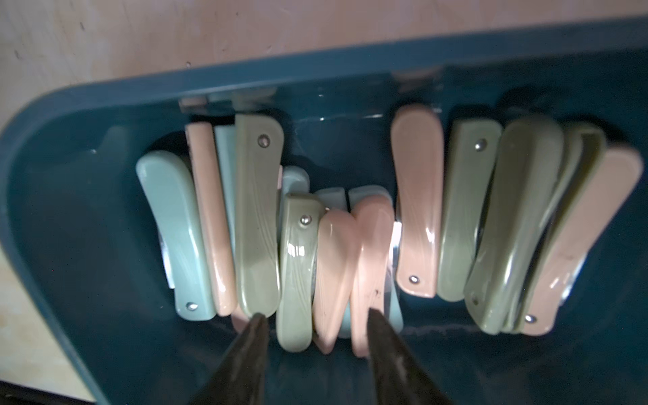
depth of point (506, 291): 113 millimetres
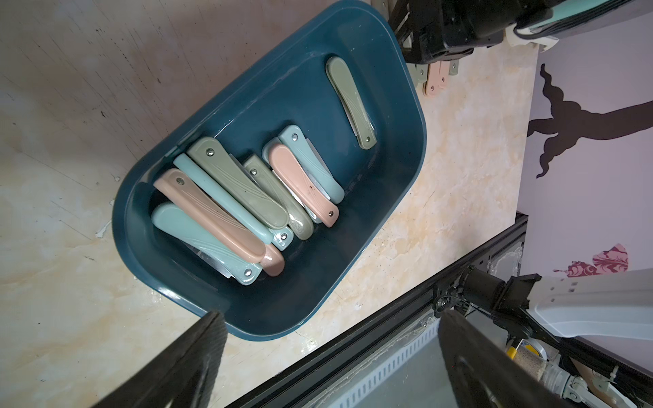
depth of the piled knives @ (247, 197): 185 millimetres
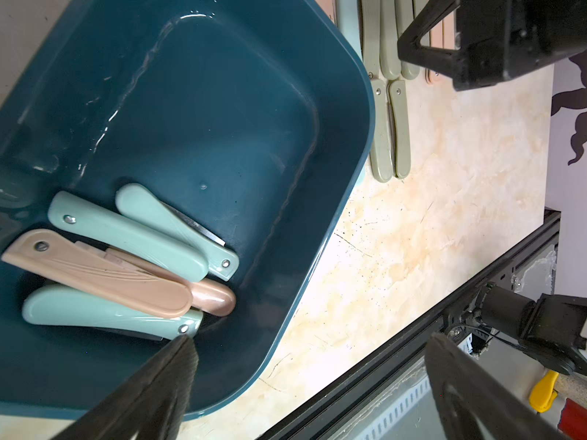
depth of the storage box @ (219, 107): 186 millimetres
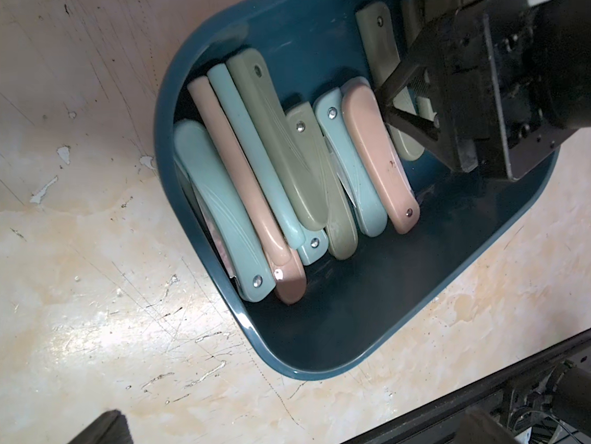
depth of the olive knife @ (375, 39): 221 millimetres
